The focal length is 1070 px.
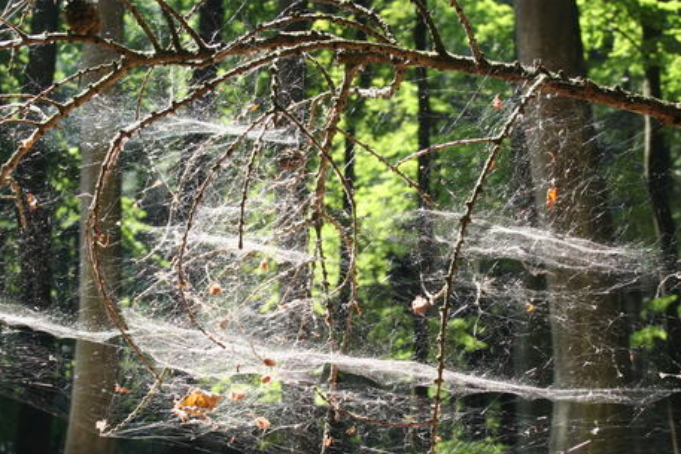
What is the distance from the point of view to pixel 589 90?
2448mm

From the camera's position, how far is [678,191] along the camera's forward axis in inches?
641

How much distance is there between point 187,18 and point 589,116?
5.37m

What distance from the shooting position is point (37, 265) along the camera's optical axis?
24.3 ft

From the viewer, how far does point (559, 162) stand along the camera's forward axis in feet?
24.0

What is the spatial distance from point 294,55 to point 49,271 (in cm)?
572

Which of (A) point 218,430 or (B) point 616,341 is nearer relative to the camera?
(A) point 218,430

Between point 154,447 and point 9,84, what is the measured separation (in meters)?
7.77

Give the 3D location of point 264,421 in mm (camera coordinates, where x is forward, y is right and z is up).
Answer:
(4232, -303, -779)

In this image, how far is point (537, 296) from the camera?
7.52m

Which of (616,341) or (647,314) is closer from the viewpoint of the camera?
(616,341)

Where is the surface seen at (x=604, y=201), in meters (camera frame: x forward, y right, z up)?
(7.15, 1.74, 0.16)

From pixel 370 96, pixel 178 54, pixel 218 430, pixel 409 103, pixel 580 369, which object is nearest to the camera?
pixel 178 54

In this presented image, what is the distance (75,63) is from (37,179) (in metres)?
11.2

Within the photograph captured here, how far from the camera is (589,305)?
7.85 metres

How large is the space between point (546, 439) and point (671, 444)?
17.8 ft

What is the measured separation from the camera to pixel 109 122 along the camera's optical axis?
7.32 metres

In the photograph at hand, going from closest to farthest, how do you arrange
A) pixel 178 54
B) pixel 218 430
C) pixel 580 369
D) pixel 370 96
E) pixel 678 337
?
1. pixel 178 54
2. pixel 370 96
3. pixel 218 430
4. pixel 580 369
5. pixel 678 337

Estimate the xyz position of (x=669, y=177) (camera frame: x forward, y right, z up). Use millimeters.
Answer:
(13106, 3957, 585)

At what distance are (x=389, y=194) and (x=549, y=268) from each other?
4805mm

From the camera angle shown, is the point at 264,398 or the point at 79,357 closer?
the point at 264,398

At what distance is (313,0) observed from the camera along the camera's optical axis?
2.49m

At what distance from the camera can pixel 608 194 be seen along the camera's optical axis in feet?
24.5
